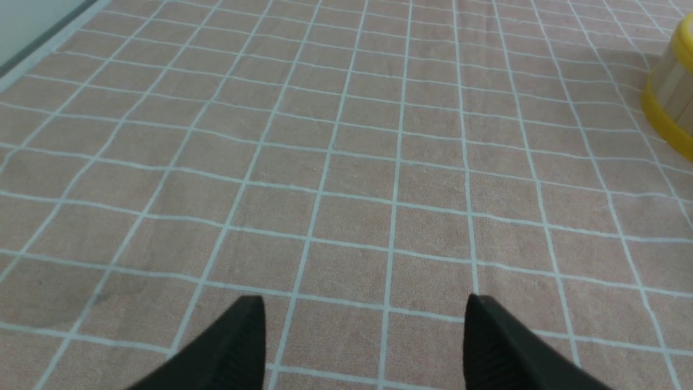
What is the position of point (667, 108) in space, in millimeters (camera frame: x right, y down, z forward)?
(257, -75, 398)

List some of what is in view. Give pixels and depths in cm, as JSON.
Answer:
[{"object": "empty yellow-rimmed bamboo basket", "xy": [671, 92], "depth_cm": 39.4}]

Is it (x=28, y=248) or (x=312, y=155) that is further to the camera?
(x=312, y=155)

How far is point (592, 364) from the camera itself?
0.776 ft

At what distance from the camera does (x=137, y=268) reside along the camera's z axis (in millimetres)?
250

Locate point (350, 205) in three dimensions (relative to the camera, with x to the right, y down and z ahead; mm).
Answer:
(0, 3, 299)

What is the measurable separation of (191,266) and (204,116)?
0.440 ft

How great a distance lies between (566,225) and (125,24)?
395 mm

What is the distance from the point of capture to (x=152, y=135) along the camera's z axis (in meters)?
0.327

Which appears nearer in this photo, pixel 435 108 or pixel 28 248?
pixel 28 248

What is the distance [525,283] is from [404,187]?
94mm

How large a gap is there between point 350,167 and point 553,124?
0.177m

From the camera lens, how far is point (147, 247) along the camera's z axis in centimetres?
25.9

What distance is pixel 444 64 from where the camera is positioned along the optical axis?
444 mm

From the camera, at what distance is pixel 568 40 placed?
50.7 cm

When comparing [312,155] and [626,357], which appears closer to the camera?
[626,357]

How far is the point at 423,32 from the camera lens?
48.6 centimetres

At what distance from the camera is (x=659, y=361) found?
0.242 meters
